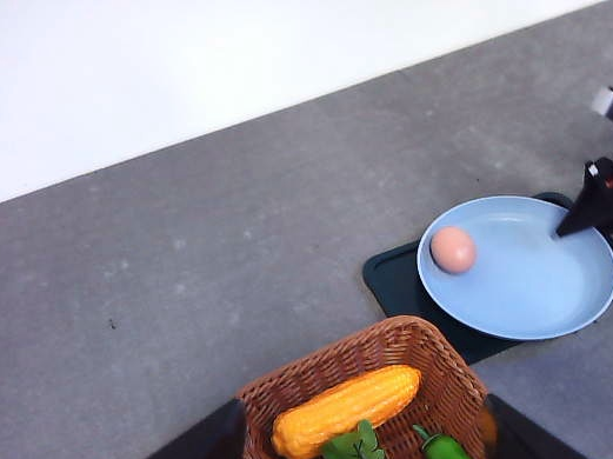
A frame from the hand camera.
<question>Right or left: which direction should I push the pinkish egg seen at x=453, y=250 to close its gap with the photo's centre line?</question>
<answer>left</answer>
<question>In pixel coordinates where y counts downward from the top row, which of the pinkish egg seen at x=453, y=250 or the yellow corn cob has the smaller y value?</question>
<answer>the pinkish egg</answer>
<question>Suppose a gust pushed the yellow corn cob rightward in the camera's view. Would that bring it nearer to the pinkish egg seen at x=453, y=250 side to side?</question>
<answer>yes</answer>
